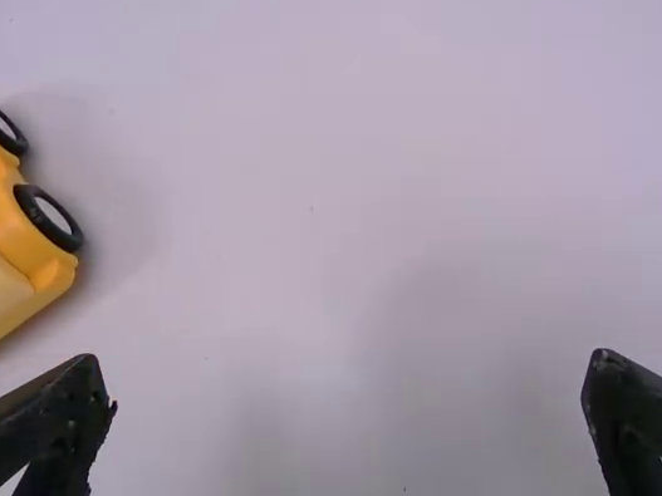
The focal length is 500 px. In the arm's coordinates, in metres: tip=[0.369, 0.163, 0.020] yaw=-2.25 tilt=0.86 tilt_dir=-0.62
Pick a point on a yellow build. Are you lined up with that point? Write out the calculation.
Yellow build: at (9, 241)
Spot straight below the gripper: (360, 392)
Offset right in the image ~ -0.100 m
Offset up in the image ~ 0.041 m
Image right, in the arm's axes = (cos(yaw), sin(yaw)) = (cos(-2.25), sin(-2.25)) = (-0.628, -0.778)
Image up, in the arm's axes = (-sin(yaw), cos(yaw)) = (0.778, -0.628)
Move = offset right * image right + offset up * image up = -0.100 * (-0.628, -0.778) + 0.041 * (0.778, -0.628) = (0.095, 0.052) m
Goal = tip + move = (0.369, 0.163) + (0.095, 0.052) = (0.464, 0.215) m
Distance to move = sqrt(0.095**2 + 0.052**2) = 0.108 m
Lined up (within 0.02 m)? 0.108 >= 0.02, so no
